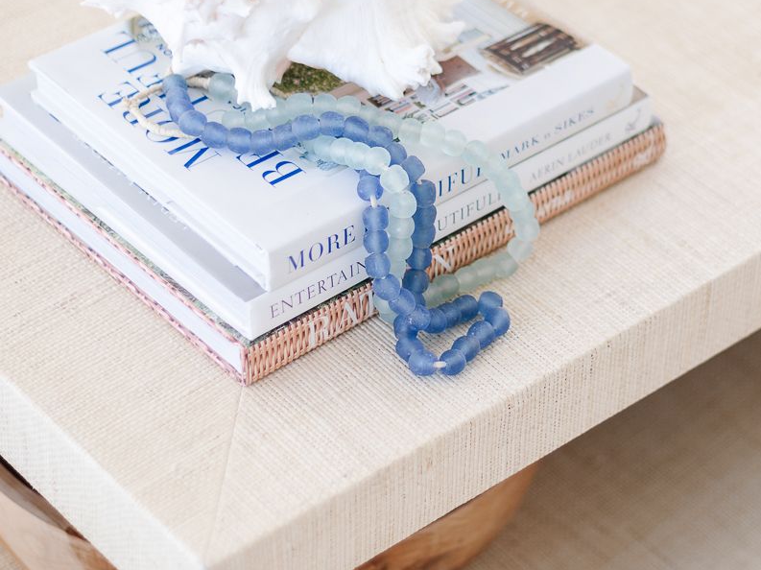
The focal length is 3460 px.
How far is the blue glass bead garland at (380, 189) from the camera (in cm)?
200.3
